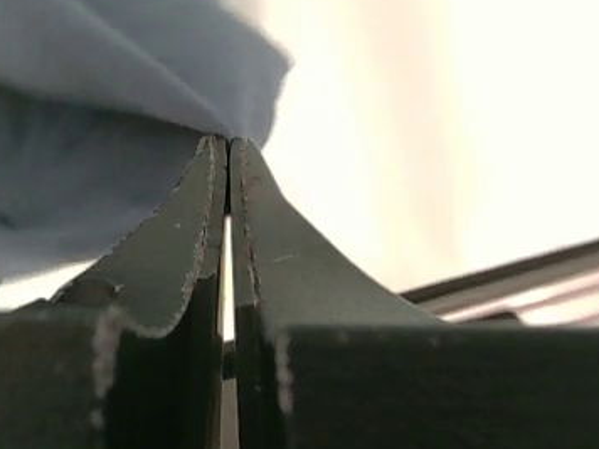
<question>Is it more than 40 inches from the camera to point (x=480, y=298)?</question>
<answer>no</answer>
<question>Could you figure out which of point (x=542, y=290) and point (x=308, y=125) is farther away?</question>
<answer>point (x=542, y=290)</answer>
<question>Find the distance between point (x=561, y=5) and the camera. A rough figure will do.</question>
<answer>roughly 16 inches</answer>
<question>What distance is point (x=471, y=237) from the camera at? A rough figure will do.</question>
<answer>roughly 18 inches</answer>
